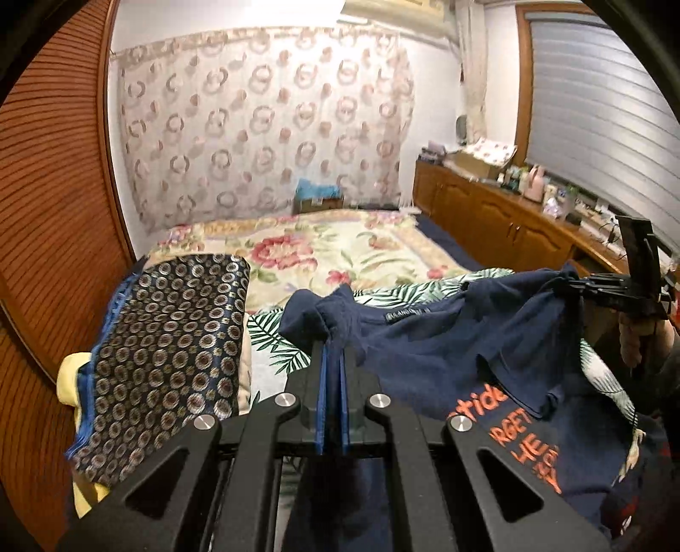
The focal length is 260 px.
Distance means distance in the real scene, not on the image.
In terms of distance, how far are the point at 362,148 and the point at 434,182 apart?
0.61 meters

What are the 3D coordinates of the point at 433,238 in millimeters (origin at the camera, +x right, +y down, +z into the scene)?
(487, -240, 1218)

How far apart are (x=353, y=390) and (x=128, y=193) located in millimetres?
2201

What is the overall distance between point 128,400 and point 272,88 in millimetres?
1919

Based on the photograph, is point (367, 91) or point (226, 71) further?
point (367, 91)

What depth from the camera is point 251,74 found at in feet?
4.21

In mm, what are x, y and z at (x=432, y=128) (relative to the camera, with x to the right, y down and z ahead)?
(829, -1337, 1809)

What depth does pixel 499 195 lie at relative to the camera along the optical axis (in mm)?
1280

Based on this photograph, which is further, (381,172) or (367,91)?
(381,172)

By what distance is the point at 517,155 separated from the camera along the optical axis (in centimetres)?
137.9

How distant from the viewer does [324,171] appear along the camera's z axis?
1.85 m

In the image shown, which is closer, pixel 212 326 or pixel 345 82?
pixel 212 326

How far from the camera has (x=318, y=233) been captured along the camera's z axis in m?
1.18

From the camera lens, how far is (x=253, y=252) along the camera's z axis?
40.52 inches

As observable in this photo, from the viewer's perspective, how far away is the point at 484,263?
59.69 inches

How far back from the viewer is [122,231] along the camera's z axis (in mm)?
839

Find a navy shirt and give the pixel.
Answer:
(425,344)

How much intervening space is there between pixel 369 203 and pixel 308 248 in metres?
1.18
